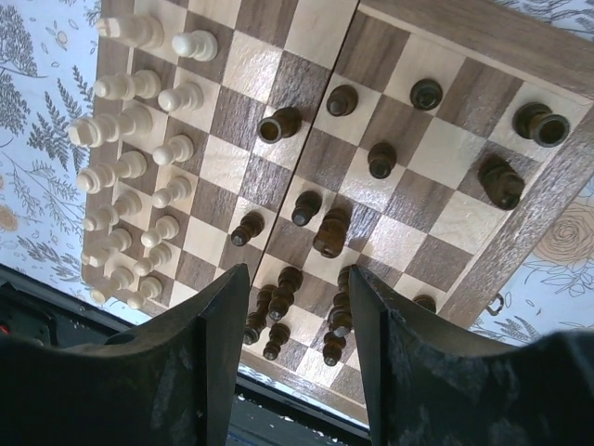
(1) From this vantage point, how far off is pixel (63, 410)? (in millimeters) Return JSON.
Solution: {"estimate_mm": 42}
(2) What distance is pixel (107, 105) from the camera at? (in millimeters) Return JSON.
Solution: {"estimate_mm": 238}
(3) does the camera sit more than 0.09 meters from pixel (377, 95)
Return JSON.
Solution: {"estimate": true}
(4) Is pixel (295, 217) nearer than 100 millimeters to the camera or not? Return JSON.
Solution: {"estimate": false}
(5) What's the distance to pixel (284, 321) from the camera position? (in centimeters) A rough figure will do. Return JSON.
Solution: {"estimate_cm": 27}
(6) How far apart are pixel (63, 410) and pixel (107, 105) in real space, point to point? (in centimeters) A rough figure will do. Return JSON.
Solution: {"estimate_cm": 24}
